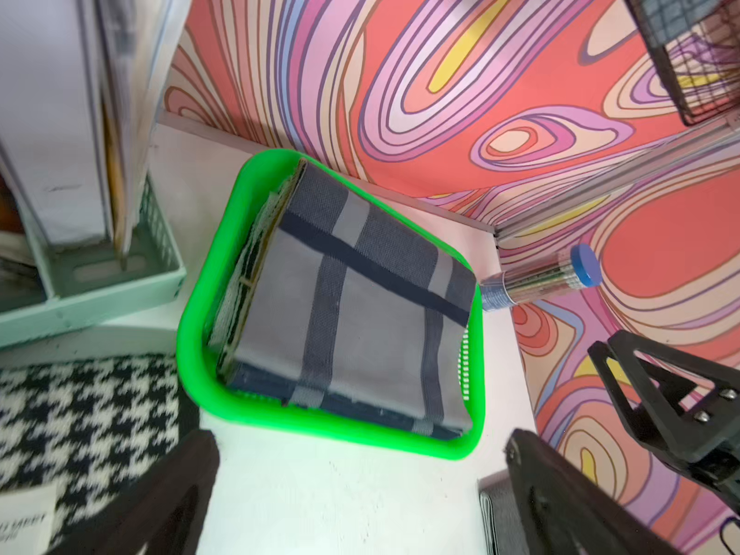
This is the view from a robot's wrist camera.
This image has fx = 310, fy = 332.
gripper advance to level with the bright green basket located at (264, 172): 27cm.
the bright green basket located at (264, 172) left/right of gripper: Left.
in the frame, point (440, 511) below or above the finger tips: Below.
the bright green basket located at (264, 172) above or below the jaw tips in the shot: Above.
